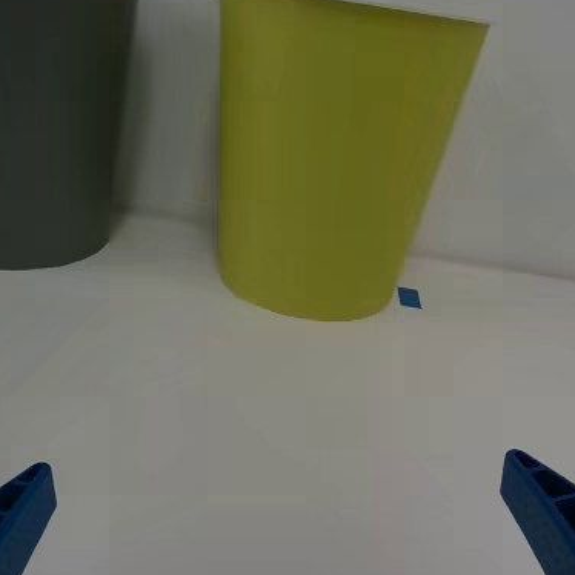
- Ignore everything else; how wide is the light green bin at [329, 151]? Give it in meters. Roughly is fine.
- 0.16 m
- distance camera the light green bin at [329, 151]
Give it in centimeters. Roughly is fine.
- 40 cm
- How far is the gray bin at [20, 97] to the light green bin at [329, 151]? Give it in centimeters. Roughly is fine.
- 22 cm
